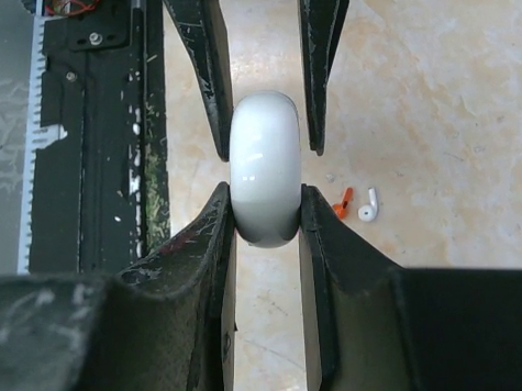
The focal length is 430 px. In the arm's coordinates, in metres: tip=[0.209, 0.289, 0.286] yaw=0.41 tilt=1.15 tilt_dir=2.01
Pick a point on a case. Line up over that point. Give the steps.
Case: at (266, 167)
Going straight down, the gripper lands at: (276, 192)
Offset right in the image ≈ -0.001 m
Offset up in the image ≈ 0.004 m
Image right, in the arm's axes = (cos(yaw), sin(yaw)) = (cos(0.41), sin(0.41)) = (0.917, 0.399)
Image up, in the arm's axes = (-sin(yaw), cos(yaw)) = (-0.399, 0.917)
Move = offset right × image right + offset up × image up = -0.001 × (0.917, 0.399) + 0.004 × (-0.399, 0.917) = (-0.003, 0.003) m
Target = tip + move = (0.209, 0.289) + (-0.003, 0.003) = (0.206, 0.292) m
Distance to move = √((-0.003)² + 0.003²) = 0.004 m
Lined up before the move (within 0.02 m)? 0.004 < 0.02, so yes
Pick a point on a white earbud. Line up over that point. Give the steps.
White earbud: at (369, 209)
Going straight down, the gripper lands at: (276, 192)
Offset right in the image ≈ 0.065 m
Offset up in the image ≈ 0.022 m (measured in the arm's xy plane; from this camera angle, the point appears below the landing spot)
Image right, in the arm's axes = (cos(yaw), sin(yaw)) = (cos(0.41), sin(0.41)) = (0.917, 0.399)
Image up, in the arm's axes = (-sin(yaw), cos(yaw)) = (-0.399, 0.917)
Move = offset right × image right + offset up × image up = 0.065 × (0.917, 0.399) + 0.022 × (-0.399, 0.917) = (0.051, 0.046) m
Target = tip + move = (0.209, 0.289) + (0.051, 0.046) = (0.260, 0.335) m
Distance to move = √(0.051² + 0.046²) = 0.069 m
Lined up before the move (within 0.02 m)? 0.069 ≥ 0.02, so no
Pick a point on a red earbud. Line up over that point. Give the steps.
Red earbud: at (342, 202)
Going straight down, the gripper lands at: (276, 192)
Offset right in the image ≈ 0.040 m
Offset up in the image ≈ 0.029 m (measured in the arm's xy plane; from this camera angle, the point appears below the landing spot)
Image right, in the arm's axes = (cos(yaw), sin(yaw)) = (cos(0.41), sin(0.41)) = (0.917, 0.399)
Image up, in the arm's axes = (-sin(yaw), cos(yaw)) = (-0.399, 0.917)
Move = offset right × image right + offset up × image up = 0.040 × (0.917, 0.399) + 0.029 × (-0.399, 0.917) = (0.025, 0.043) m
Target = tip + move = (0.209, 0.289) + (0.025, 0.043) = (0.234, 0.332) m
Distance to move = √(0.025² + 0.043²) = 0.050 m
Lined up before the move (within 0.02 m)? 0.050 ≥ 0.02, so no
